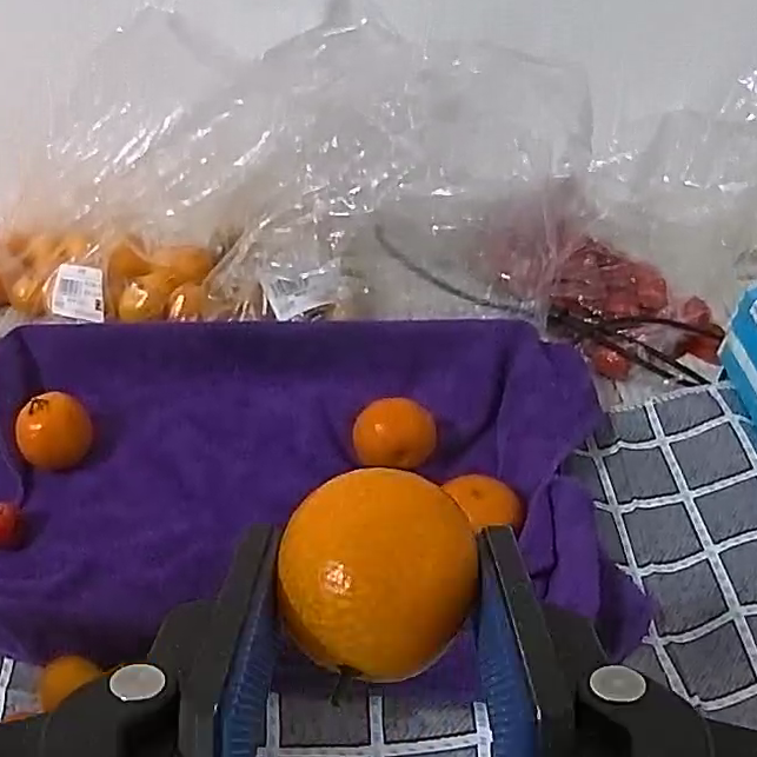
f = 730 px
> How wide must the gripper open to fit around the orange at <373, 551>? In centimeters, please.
~3.0 cm
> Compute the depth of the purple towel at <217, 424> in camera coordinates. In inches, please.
~15.6 in
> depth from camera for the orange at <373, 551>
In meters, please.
~0.099 m
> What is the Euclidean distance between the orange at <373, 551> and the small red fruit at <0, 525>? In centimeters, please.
~29.6 cm
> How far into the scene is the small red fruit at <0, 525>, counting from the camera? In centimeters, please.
~32.1 cm
